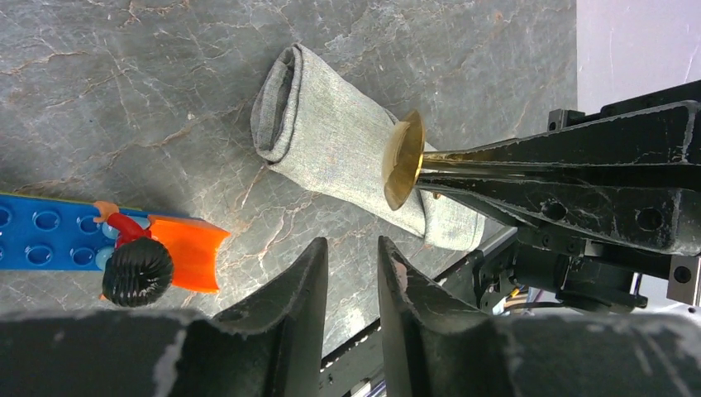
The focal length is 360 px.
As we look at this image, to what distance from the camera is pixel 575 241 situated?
0.554 feet

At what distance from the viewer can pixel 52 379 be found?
0.099 ft

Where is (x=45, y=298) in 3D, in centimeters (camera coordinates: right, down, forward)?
(-15.9, 5.1, 18.1)

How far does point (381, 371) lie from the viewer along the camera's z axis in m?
0.35

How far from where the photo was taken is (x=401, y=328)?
6.6cm

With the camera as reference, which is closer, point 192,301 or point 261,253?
point 192,301

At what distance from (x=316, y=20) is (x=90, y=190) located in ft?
0.62

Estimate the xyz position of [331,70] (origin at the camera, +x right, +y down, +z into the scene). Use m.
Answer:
(-0.017, -0.089, 0.246)

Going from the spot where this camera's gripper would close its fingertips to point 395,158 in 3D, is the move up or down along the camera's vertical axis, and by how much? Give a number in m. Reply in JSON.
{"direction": "up", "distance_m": 0.035}

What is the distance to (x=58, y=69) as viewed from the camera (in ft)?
0.57

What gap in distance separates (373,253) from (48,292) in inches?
8.98

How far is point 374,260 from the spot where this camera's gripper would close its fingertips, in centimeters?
18.7

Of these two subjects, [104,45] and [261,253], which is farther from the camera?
[261,253]

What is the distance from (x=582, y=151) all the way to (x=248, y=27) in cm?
20.9

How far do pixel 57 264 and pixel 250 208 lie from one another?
10.9 centimetres

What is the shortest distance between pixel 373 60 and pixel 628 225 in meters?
0.24

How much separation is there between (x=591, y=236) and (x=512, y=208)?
0.04 metres

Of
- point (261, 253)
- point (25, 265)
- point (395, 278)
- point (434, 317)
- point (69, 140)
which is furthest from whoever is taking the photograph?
point (261, 253)

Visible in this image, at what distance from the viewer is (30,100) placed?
0.558 feet

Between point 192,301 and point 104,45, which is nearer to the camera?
point 104,45

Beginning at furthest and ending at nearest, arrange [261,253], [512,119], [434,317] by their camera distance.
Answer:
[512,119] > [261,253] > [434,317]

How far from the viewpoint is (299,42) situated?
259mm

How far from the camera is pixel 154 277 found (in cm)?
13.8

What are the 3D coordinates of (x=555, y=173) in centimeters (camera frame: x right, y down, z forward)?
(8.6, -1.1, 15.2)

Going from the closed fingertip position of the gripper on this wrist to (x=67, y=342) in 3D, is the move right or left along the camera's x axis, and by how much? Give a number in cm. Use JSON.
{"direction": "left", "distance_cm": 2.4}

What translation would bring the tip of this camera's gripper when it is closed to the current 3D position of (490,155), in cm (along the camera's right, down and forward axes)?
(6.5, -3.9, 1.7)

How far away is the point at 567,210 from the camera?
0.14 meters
